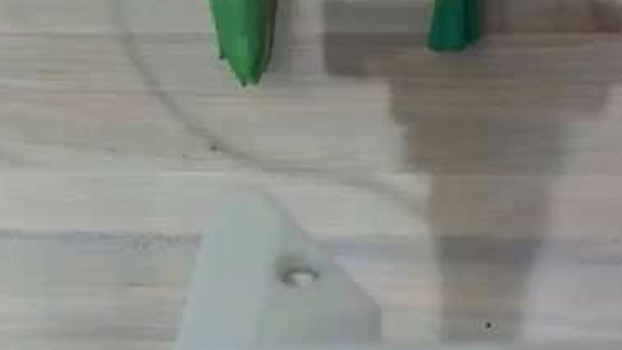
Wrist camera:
**Estimate the camera's range to the spot at 271,35. In metres, please.**
Roughly 0.350 m.

**For this image, determine the depth of the spot at 408,20. In metres, please.**
Roughly 0.349 m.

**How far is the spot at 176,22 from where the picture was taken, in metres?**
Roughly 0.371 m.

